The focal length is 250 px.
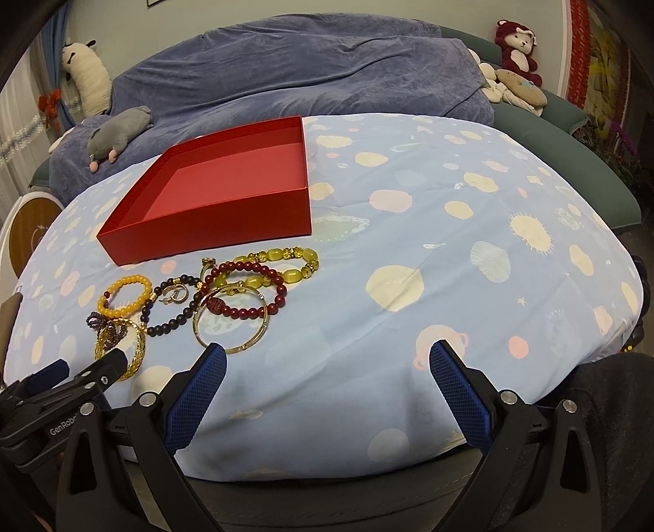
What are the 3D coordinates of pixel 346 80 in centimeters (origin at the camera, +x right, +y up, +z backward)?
(8.9, 97.7, -99.6)

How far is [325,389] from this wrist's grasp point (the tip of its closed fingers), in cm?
3.6

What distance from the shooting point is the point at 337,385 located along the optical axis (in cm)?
14.4

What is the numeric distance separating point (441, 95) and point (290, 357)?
1.217 meters

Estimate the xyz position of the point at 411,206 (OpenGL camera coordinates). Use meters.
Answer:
(0.089, 0.073, -0.253)

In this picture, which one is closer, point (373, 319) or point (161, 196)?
point (373, 319)

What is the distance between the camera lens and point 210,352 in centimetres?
10.2

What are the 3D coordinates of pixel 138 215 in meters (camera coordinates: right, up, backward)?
(-0.262, 0.083, -0.270)

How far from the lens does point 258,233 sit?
223 mm

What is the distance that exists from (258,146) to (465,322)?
392mm

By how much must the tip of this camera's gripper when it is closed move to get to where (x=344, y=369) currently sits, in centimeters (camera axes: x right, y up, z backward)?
(0.9, -2.2, -2.1)

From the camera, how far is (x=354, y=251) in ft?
0.710

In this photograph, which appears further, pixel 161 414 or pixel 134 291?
pixel 134 291

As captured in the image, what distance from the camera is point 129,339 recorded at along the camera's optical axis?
0.169 m

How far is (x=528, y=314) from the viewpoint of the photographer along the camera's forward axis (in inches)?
6.29

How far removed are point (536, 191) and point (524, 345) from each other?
0.289m

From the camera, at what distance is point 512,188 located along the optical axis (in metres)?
0.282

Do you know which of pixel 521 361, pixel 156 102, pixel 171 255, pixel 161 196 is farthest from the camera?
pixel 156 102

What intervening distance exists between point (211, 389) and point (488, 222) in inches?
11.26

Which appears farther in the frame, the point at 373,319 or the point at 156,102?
the point at 156,102

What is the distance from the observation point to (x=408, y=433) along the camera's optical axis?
121 mm

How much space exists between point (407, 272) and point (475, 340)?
77 mm

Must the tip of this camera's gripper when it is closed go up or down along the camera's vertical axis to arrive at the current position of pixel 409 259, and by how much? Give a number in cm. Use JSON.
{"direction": "up", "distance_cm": 5.0}

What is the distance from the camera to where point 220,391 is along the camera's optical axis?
14.4cm

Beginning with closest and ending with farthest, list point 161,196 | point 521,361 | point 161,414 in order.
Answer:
point 161,414, point 521,361, point 161,196

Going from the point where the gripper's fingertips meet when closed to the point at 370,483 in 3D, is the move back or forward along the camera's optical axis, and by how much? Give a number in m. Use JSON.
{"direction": "back", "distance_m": 0.019}

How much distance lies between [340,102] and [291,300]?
936 mm
